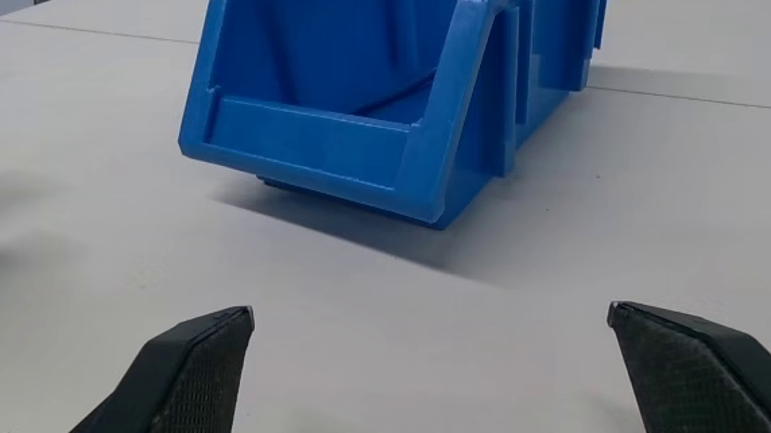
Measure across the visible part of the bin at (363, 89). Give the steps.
Physical size ≈ 17.7 cm
Endpoints: (189, 89), (581, 89)
Size in the image = 581 - 189 = 392 px
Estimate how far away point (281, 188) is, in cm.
24.3
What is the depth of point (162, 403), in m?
0.06
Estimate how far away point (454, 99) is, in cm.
15.9
